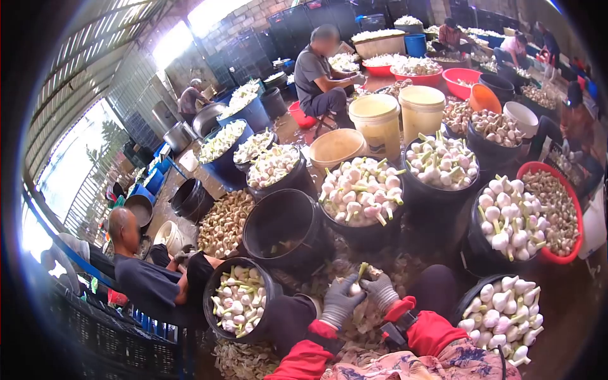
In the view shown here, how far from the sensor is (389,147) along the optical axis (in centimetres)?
124.1

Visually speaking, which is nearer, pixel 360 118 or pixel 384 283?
pixel 384 283

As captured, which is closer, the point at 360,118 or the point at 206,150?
the point at 360,118

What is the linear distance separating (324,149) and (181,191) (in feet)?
4.554

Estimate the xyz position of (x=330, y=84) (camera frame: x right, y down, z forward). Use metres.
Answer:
(0.065, -0.823, 1.293)

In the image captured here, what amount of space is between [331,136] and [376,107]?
40.5 cm

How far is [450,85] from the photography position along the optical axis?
1569mm

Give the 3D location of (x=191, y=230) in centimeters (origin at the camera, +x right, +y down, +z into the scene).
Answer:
(-141.3, 37.9, 176.6)

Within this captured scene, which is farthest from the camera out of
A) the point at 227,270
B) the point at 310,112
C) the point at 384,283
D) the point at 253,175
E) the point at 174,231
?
the point at 310,112

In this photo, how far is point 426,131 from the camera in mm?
1158

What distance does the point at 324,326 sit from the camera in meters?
0.373

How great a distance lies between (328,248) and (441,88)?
8.435ft

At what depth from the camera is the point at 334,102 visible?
1.336 meters

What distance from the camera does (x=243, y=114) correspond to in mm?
2025

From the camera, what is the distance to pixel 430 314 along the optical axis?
0.336m

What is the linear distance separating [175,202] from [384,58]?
11.146 ft

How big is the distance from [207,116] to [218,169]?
133.1 centimetres

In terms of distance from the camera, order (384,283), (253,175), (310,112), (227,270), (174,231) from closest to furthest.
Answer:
(384,283) < (227,270) < (253,175) < (174,231) < (310,112)

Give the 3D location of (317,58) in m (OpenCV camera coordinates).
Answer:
(-0.033, -1.069, 1.256)

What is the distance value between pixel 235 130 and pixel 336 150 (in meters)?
1.014

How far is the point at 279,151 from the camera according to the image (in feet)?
3.740

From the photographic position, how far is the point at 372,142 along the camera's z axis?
1209 mm

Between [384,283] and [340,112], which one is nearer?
[384,283]
